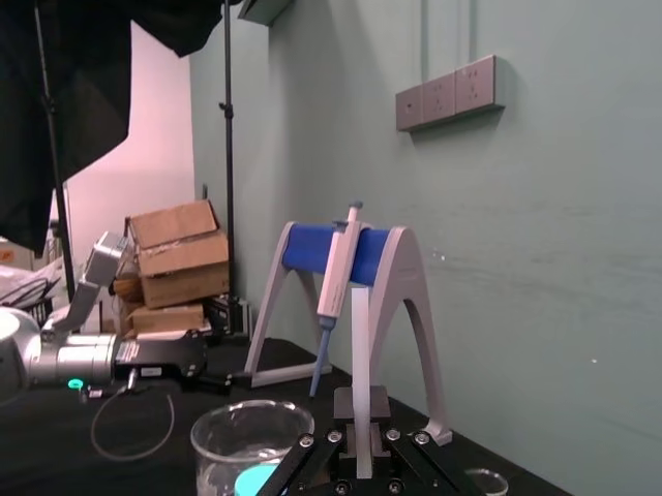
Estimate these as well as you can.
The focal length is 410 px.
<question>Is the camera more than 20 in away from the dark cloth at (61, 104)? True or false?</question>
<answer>True.</answer>
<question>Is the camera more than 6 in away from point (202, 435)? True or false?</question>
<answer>True.</answer>
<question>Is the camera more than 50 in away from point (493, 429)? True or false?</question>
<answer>False.</answer>
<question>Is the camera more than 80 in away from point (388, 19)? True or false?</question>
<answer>False.</answer>
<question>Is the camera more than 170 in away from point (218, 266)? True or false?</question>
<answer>False.</answer>
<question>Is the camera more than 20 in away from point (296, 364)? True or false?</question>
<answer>True.</answer>
